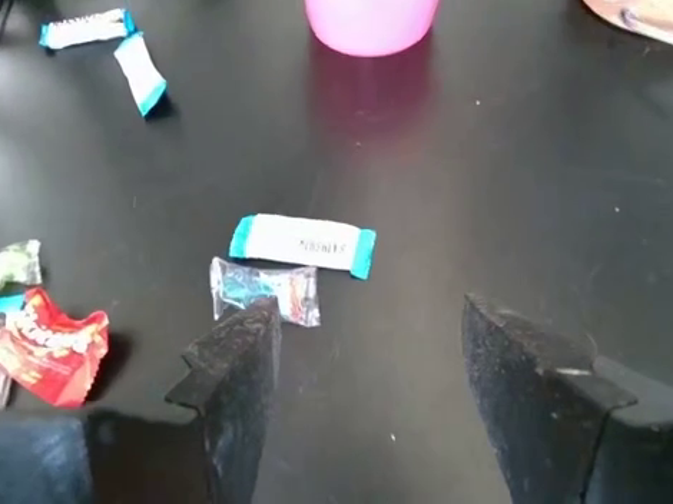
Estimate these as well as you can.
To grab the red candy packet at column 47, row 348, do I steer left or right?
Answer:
left
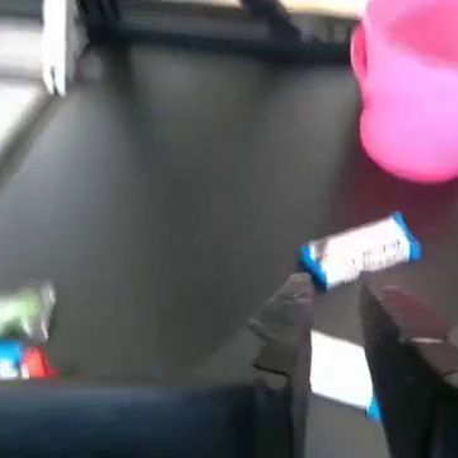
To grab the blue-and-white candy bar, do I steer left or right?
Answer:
right
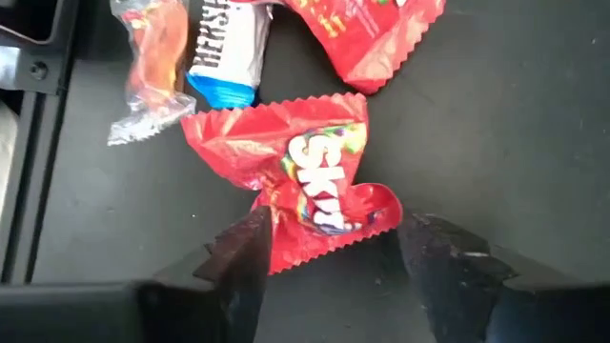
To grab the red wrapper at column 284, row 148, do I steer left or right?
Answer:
left
